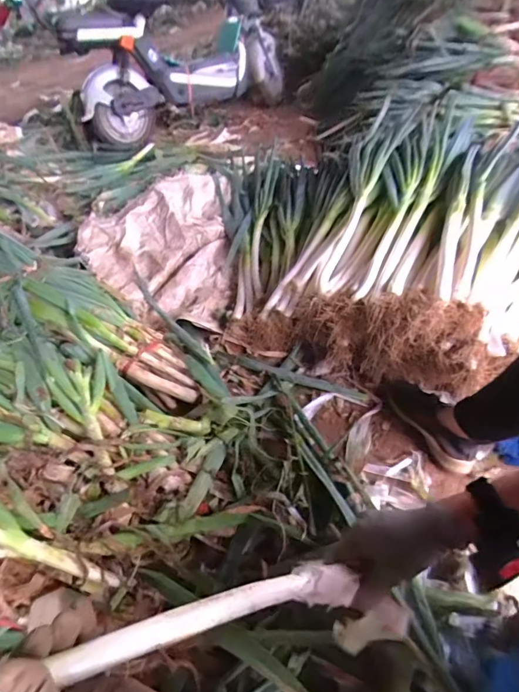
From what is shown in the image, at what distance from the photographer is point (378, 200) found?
3.808 ft

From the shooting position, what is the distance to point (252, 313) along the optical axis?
110.6 cm

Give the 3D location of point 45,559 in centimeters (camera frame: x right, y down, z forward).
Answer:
(-33.4, 33.3, 60.8)

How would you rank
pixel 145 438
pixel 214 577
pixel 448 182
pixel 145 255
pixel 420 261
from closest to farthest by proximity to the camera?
pixel 214 577 → pixel 145 438 → pixel 420 261 → pixel 448 182 → pixel 145 255

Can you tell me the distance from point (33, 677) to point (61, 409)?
625 millimetres

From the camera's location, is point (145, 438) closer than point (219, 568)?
No

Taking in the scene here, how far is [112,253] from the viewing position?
1.342 metres

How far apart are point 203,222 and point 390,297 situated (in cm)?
81.0

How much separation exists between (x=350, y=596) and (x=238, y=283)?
3.413 feet

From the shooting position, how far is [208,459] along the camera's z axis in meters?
0.821

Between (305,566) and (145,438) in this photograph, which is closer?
(305,566)

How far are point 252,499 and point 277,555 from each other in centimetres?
10.6

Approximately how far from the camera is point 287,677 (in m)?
0.557

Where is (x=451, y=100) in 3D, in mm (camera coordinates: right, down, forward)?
(770, -985, 1667)

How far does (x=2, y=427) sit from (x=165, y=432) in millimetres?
296

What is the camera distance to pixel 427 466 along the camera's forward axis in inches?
32.37

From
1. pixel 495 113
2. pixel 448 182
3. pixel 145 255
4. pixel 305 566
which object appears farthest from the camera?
pixel 495 113

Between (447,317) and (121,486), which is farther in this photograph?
(447,317)

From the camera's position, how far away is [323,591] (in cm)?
36.5

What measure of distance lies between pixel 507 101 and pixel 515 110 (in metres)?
0.058

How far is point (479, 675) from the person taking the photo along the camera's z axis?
57.6 cm

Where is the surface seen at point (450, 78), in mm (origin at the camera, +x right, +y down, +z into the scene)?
(811, -1133, 1765)

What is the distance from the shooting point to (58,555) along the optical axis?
0.614m
